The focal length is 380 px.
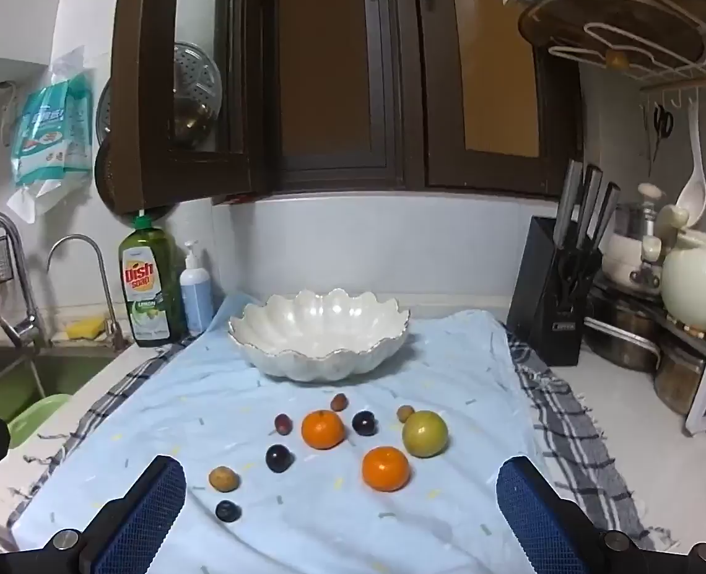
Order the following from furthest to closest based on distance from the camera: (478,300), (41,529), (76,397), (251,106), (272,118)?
(272,118) > (478,300) > (251,106) > (76,397) > (41,529)

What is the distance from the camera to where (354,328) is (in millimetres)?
679

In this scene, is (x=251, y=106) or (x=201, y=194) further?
(x=251, y=106)

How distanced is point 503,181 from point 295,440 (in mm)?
645

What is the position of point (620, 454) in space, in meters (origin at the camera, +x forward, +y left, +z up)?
(0.338, -0.322, -0.183)

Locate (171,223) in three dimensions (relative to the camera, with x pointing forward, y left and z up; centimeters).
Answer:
(71.8, 37.0, 14.2)

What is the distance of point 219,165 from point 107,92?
1.313ft

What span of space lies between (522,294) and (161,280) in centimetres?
65.2

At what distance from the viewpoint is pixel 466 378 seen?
1.736ft

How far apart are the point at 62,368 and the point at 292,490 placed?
0.725 meters

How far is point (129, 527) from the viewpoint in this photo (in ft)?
0.209

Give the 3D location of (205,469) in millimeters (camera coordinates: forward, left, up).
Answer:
(345, 155, -188)

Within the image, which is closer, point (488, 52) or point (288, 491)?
point (288, 491)

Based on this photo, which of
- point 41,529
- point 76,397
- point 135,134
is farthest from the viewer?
point 76,397

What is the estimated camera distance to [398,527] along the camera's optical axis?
0.882 ft

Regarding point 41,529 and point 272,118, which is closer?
point 41,529

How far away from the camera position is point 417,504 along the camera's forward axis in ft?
0.993

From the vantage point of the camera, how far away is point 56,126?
1.989 ft

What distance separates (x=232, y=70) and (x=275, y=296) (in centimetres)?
44.5

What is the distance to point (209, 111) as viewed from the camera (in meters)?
0.626

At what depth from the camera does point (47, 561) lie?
43mm

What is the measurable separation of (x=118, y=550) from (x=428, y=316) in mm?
708

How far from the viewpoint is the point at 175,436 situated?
0.396 m
